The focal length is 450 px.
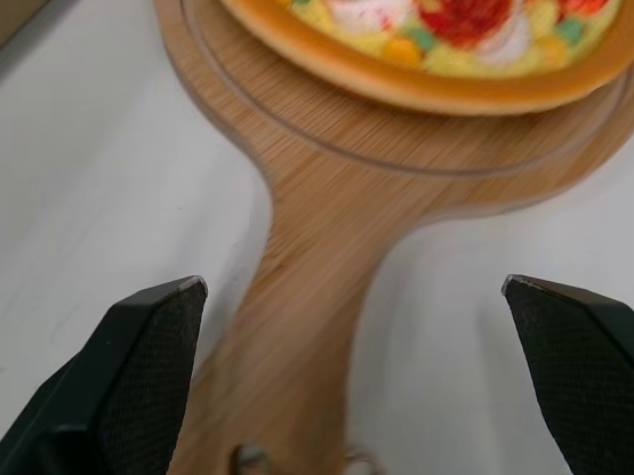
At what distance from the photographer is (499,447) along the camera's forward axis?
112mm

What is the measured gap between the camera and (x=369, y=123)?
5.50 inches

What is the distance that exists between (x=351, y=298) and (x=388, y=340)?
0.017 metres

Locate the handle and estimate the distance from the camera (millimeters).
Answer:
(299, 348), 112 millimeters

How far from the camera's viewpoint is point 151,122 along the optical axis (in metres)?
0.145

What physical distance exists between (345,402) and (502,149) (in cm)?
9.1

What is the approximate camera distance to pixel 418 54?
0.129 meters

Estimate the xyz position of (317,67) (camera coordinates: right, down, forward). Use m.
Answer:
(0.000, -0.048, 0.127)

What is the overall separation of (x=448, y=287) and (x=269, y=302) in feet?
0.174

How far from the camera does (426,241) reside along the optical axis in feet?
0.446

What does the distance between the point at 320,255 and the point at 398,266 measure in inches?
1.00

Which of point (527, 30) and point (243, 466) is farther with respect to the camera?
point (527, 30)

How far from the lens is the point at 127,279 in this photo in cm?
12.3

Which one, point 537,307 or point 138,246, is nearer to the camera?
point 537,307

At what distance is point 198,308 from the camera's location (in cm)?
10.1

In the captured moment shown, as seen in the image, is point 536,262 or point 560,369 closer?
point 560,369

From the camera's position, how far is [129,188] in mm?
135

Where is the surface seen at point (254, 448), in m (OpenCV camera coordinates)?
(-0.015, 0.049, 0.103)
